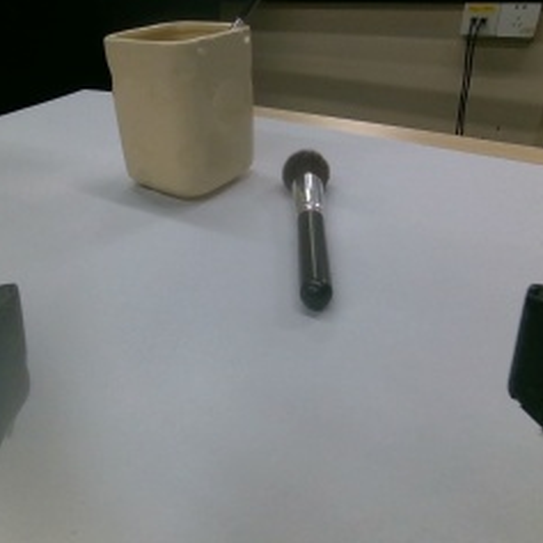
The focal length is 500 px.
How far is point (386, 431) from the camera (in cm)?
18.5
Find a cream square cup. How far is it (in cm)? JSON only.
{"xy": [182, 104], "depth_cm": 32.0}
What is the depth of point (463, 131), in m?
1.404
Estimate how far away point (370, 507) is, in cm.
16.1
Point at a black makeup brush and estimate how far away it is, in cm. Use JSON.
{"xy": [310, 223], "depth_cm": 29.0}
